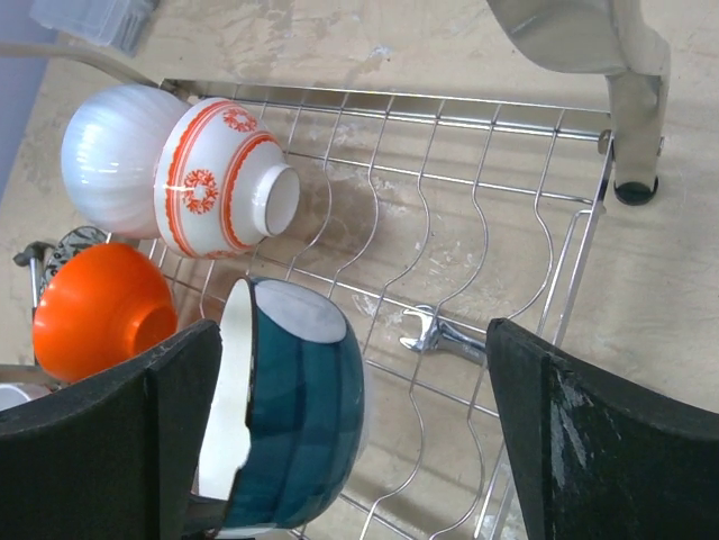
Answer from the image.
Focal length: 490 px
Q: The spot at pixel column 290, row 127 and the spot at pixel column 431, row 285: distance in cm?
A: 20.1 cm
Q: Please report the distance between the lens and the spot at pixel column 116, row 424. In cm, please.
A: 8.5 cm
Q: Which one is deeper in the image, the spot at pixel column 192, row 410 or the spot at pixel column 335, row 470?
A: The spot at pixel column 335, row 470
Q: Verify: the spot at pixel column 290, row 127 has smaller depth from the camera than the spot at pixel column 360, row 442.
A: Nope
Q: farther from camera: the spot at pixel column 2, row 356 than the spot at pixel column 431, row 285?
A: Yep
